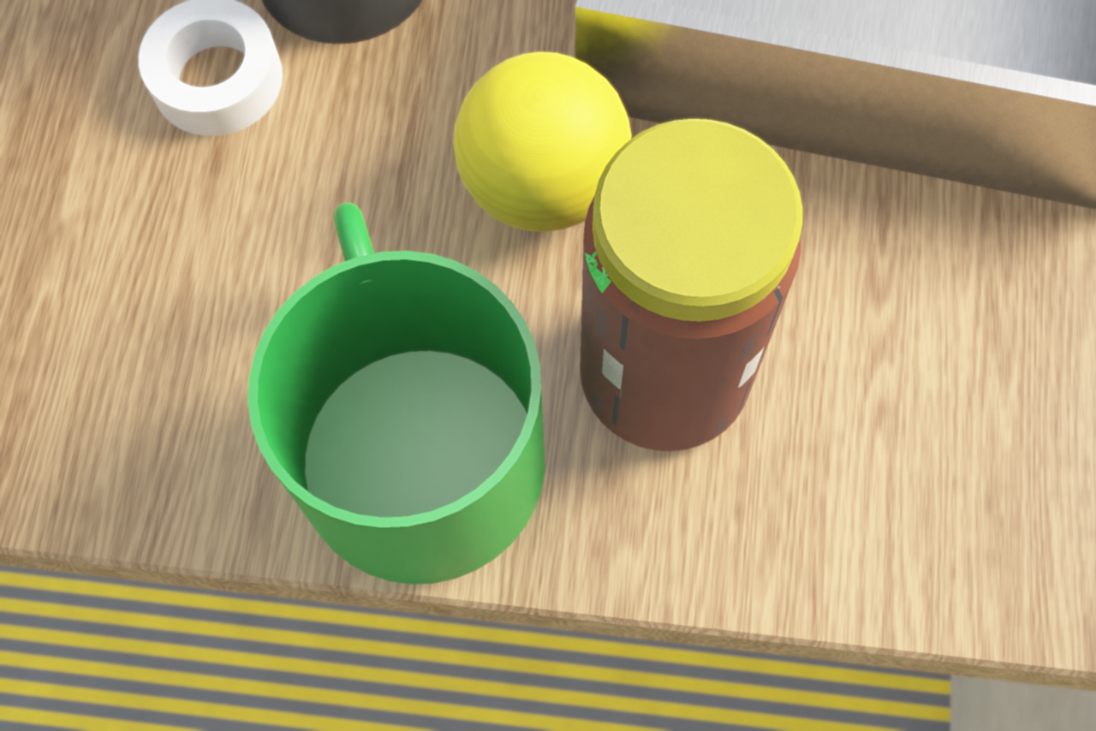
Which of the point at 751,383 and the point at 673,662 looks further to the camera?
the point at 673,662

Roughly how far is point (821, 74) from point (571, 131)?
9.5 centimetres

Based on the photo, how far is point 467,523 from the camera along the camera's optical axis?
1.393 ft

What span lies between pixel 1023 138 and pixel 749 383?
146 millimetres

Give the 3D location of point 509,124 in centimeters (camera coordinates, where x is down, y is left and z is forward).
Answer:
(-8.5, 1.3, 47.9)

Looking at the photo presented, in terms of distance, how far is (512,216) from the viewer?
0.498m

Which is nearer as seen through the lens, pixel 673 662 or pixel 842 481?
pixel 842 481

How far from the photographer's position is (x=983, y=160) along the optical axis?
52.1cm

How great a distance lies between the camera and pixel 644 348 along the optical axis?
407 mm

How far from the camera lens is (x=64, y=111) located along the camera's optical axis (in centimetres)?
55.6

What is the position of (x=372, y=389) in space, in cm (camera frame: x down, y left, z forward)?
(0.9, 6.6, 50.8)

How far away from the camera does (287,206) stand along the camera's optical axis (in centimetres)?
54.0

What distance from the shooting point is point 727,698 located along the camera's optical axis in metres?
1.336

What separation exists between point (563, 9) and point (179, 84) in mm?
161

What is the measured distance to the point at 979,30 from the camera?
1.840 ft

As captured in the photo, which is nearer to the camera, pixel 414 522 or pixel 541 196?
pixel 414 522

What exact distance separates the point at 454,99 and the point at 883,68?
0.174 meters
